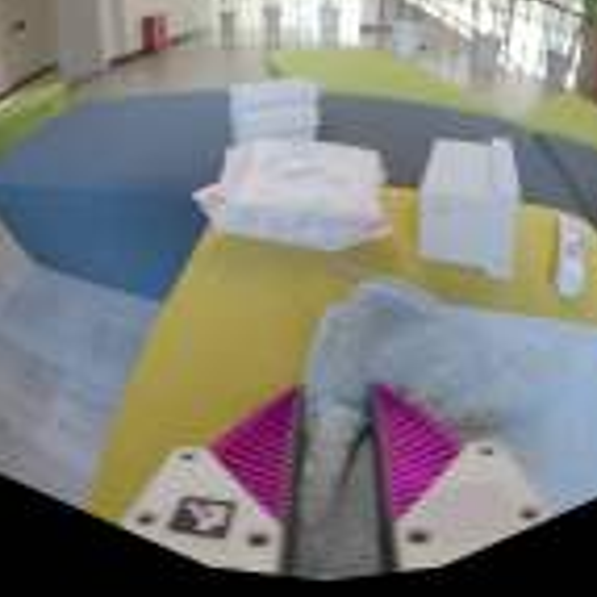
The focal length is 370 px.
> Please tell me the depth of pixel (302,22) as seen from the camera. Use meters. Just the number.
4.664
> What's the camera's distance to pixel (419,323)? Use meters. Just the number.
0.199
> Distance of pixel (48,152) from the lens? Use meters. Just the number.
0.633
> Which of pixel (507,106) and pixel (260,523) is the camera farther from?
pixel (507,106)
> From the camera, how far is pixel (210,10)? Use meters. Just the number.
4.773
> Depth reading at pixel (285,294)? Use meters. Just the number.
0.268
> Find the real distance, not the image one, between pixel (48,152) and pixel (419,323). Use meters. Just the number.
0.845
